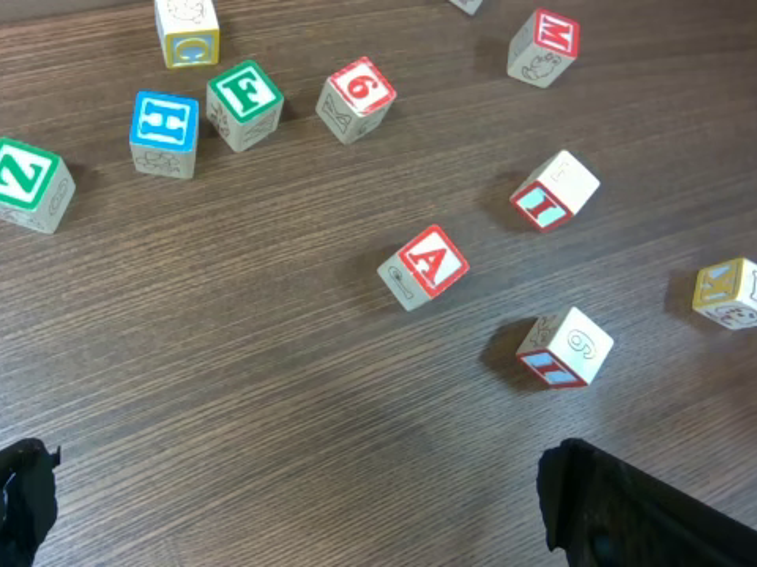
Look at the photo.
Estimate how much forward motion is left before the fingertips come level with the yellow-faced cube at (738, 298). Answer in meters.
0.186 meters
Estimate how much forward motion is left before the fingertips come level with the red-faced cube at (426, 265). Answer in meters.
0.162 meters
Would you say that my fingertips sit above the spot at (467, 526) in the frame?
yes
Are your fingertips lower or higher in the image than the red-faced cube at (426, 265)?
lower
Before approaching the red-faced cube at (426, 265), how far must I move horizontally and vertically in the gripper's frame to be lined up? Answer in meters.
right 0.059 meters / down 0.031 meters
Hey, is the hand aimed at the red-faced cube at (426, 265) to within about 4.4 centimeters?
no
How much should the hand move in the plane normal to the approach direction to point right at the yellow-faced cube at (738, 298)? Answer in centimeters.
right 24.6 centimeters / down 6.2 centimeters
